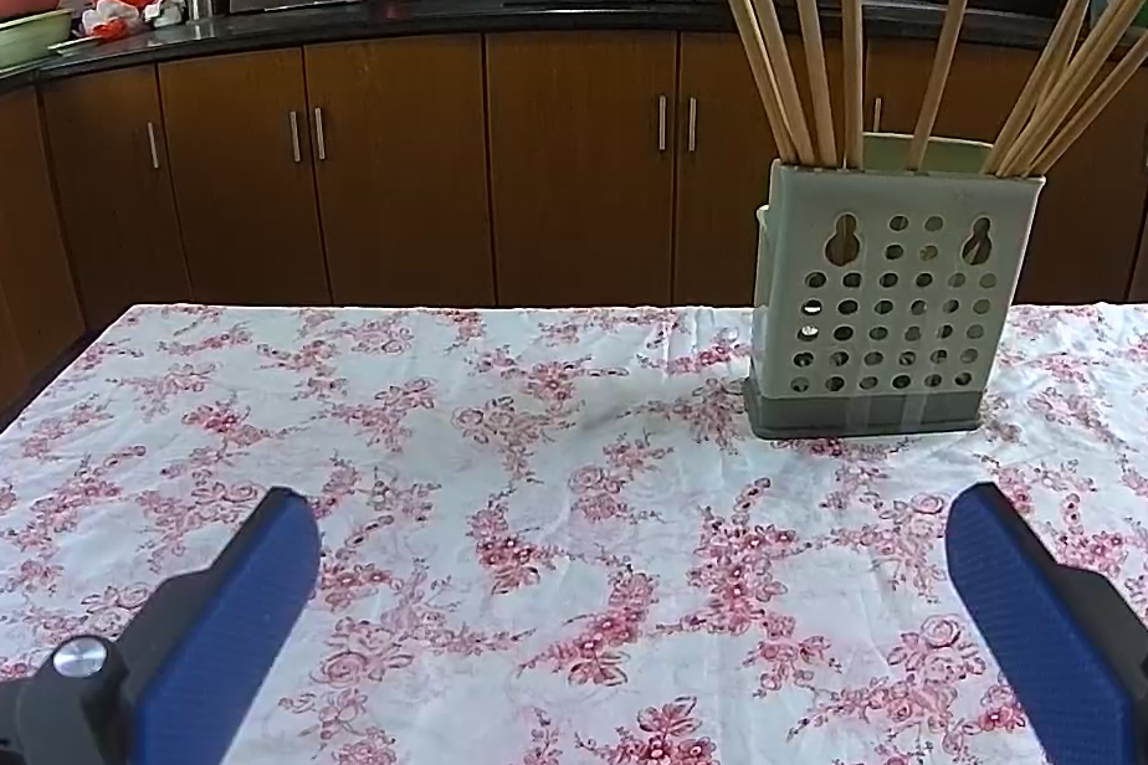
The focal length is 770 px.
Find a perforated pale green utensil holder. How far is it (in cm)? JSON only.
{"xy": [885, 273], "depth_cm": 33.8}
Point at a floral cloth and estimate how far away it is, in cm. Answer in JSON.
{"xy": [636, 738], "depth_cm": 21.4}
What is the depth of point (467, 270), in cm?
156.4
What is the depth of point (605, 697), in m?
0.230
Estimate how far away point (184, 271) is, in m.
1.541
